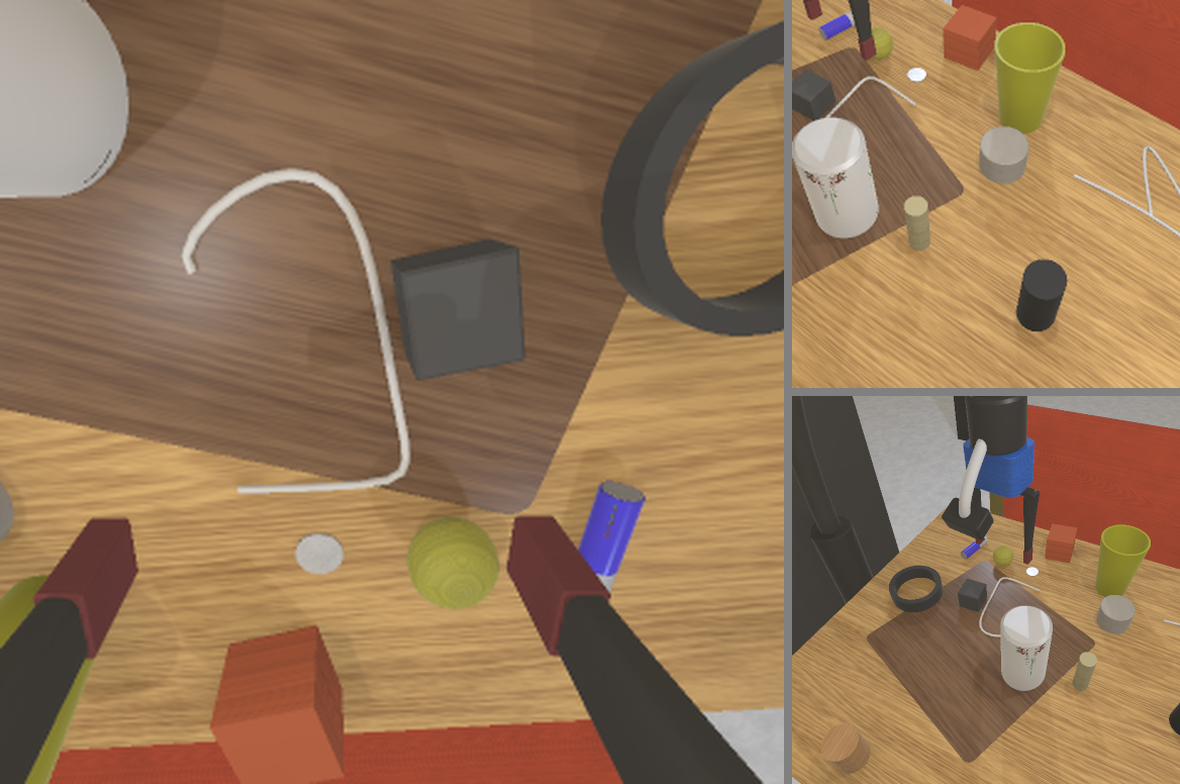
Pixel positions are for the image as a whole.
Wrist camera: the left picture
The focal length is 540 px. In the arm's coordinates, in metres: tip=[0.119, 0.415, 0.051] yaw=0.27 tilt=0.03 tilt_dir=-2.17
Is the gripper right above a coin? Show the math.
Coin: at (320, 552)
Where the gripper would land: (327, 369)
Offset right in the picture ≈ -0.003 m
Offset up in the picture ≈ -0.091 m
Picture right, in the arm's axes = (cos(yaw), sin(yaw)) = (cos(0.27), sin(0.27)) = (0.964, 0.267)
Picture up, in the arm's axes = (-sin(yaw), cos(yaw)) = (-0.267, 0.964)
Move = offset right × picture right + offset up × picture up = -0.003 × (0.964, 0.267) + (-0.091) × (-0.267, 0.964) = (0.021, -0.089) m
Goal = tip + move = (0.119, 0.415) + (0.021, -0.089) = (0.140, 0.326) m
Length of the move = √(0.021² + (-0.089)²) = 0.091 m
Lined up (within 0.02 m)? 0.091 ≥ 0.02, so no
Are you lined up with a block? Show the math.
Block: at (280, 711)
Where the gripper would land: (327, 369)
Offset right in the picture ≈ -0.020 m
Offset up in the picture ≈ -0.144 m
Picture right, in the arm's axes = (cos(yaw), sin(yaw)) = (cos(0.27), sin(0.27)) = (0.964, 0.267)
Picture up, in the arm's axes = (-sin(yaw), cos(yaw)) = (-0.267, 0.964)
Move = offset right × picture right + offset up × picture up = -0.020 × (0.964, 0.267) + (-0.144) × (-0.267, 0.964) = (0.019, -0.144) m
Goal = tip + move = (0.119, 0.415) + (0.019, -0.144) = (0.138, 0.271) m
Length of the move = √(0.019² + (-0.144)²) = 0.145 m
Lined up (within 0.02 m)? 0.145 ≥ 0.02, so no
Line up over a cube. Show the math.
Cube: at (460, 307)
Where the gripper would land: (327, 369)
Offset right in the picture ≈ 0.044 m
Offset up in the picture ≈ 0.032 m
Picture right, in the arm's axes = (cos(yaw), sin(yaw)) = (cos(0.27), sin(0.27)) = (0.964, 0.267)
Picture up, in the arm's axes = (-sin(yaw), cos(yaw)) = (-0.267, 0.964)
Move = offset right × picture right + offset up × picture up = 0.044 × (0.964, 0.267) + 0.032 × (-0.267, 0.964) = (0.034, 0.043) m
Goal = tip + move = (0.119, 0.415) + (0.034, 0.043) = (0.153, 0.458) m
Length of the move = √(0.034² + 0.043²) = 0.055 m
Lined up to begin with (within 0.02 m)? 0.055 ≥ 0.02, so no
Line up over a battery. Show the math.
Battery: at (609, 527)
Where the gripper would land: (327, 369)
Offset right in the picture ≈ 0.123 m
Offset up in the picture ≈ -0.066 m
Picture right, in the arm's axes = (cos(yaw), sin(yaw)) = (cos(0.27), sin(0.27)) = (0.964, 0.267)
Picture up, in the arm's axes = (-sin(yaw), cos(yaw)) = (-0.267, 0.964)
Move = offset right × picture right + offset up × picture up = 0.123 × (0.964, 0.267) + (-0.066) × (-0.267, 0.964) = (0.136, -0.031) m
Goal = tip + move = (0.119, 0.415) + (0.136, -0.031) = (0.255, 0.384) m
Length of the move = √(0.136² + (-0.031)²) = 0.139 m
Lined up to begin with (within 0.02 m)? 0.139 ≥ 0.02, so no
